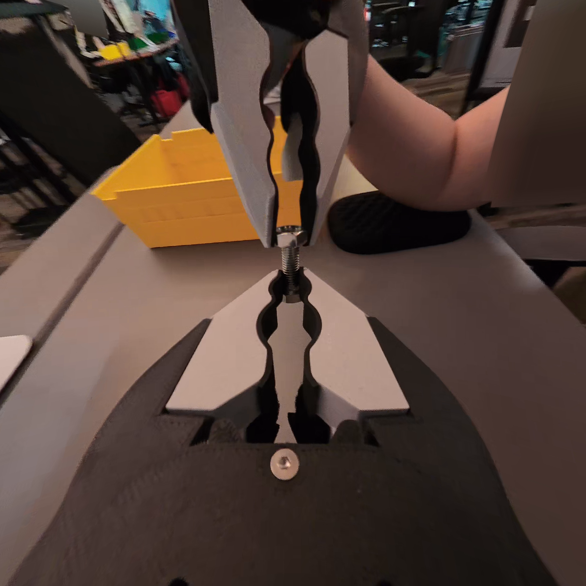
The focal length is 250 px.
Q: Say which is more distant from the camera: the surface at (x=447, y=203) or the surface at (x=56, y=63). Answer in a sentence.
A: Out of the surface at (x=447, y=203) and the surface at (x=56, y=63), the one further from the camera is the surface at (x=56, y=63).
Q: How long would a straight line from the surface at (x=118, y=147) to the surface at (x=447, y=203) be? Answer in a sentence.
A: The real-world distance between the surface at (x=118, y=147) and the surface at (x=447, y=203) is approximately 110.2 centimeters.
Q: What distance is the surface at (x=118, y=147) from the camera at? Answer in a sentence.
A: The range from the camera to the surface at (x=118, y=147) is 89.8 centimeters.
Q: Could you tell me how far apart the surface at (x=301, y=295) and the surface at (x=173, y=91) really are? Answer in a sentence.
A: The straight-line distance between the surface at (x=301, y=295) and the surface at (x=173, y=91) is 482.4 centimeters.
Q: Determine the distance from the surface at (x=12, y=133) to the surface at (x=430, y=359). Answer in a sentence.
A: In the real scene, the surface at (x=12, y=133) and the surface at (x=430, y=359) are separated by 275.3 centimeters, point to point.
